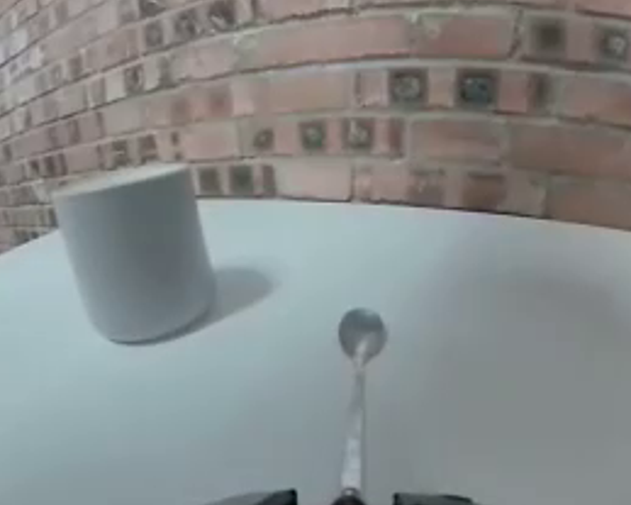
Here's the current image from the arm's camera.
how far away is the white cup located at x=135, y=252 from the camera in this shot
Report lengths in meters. about 0.185 m
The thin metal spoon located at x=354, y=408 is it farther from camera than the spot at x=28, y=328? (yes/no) no
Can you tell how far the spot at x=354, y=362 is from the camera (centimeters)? about 17.9 cm
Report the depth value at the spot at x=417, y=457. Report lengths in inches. about 4.7 in
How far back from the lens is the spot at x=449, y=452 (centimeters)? about 12.1 cm
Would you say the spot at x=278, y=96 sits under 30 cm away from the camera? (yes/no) no
